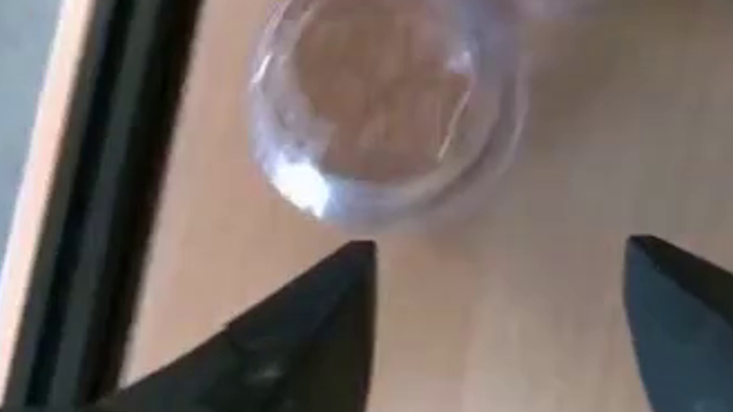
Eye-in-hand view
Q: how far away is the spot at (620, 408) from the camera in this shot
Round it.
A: approx. 5 inches
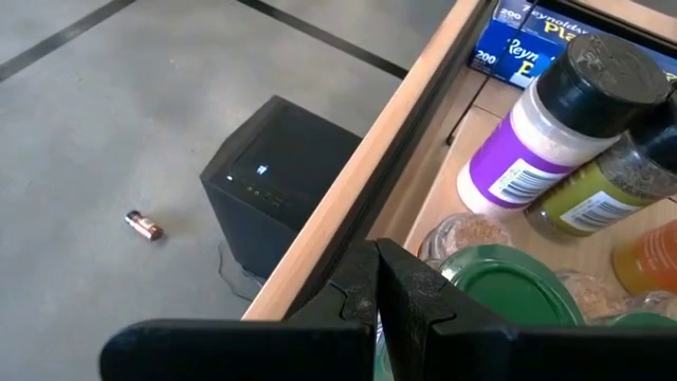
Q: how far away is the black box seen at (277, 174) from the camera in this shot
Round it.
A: approx. 21 inches
